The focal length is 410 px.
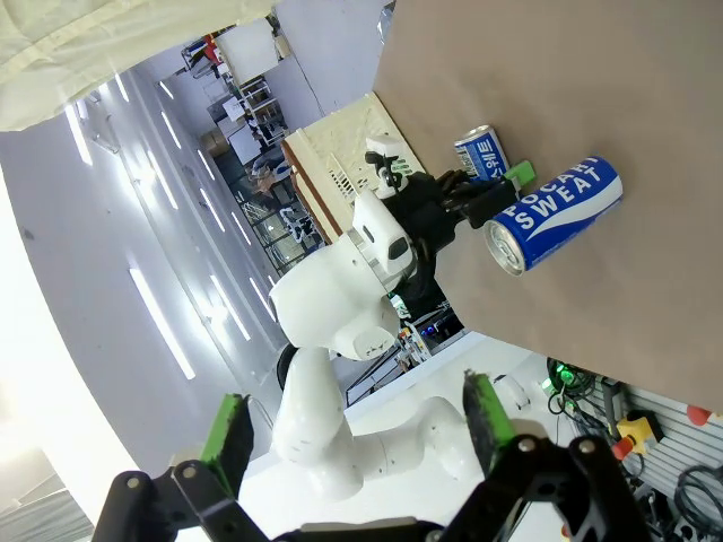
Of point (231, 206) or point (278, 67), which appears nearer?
point (278, 67)

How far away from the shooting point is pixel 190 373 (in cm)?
330.6

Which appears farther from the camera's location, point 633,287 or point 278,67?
point 278,67

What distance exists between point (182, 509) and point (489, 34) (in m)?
0.45

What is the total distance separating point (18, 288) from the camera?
1.77m

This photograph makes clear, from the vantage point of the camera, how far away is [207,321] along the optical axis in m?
4.45

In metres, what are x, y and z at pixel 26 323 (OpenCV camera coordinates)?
(-1.945, 0.257, 1.756)

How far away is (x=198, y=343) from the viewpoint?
12.701 feet

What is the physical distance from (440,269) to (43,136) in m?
3.30

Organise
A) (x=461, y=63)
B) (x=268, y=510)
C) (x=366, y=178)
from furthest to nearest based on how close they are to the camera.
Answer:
(x=268, y=510), (x=366, y=178), (x=461, y=63)

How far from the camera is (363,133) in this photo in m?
0.72

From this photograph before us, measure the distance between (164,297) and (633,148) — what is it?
4005 millimetres

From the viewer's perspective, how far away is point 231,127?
560.9cm

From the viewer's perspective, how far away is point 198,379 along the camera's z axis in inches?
135.73

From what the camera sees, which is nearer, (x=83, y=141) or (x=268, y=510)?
(x=268, y=510)

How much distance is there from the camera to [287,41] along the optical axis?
418.0cm

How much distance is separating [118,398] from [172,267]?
2.30 m

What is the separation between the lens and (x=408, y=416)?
75.78 inches

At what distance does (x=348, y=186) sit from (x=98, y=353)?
2309mm

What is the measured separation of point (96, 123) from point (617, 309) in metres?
4.68

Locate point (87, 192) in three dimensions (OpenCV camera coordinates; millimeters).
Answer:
(-2388, -759, 2897)

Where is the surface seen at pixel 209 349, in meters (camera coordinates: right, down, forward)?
(-1.639, 0.759, 4.110)

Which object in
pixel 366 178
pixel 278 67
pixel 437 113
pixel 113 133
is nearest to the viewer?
pixel 437 113
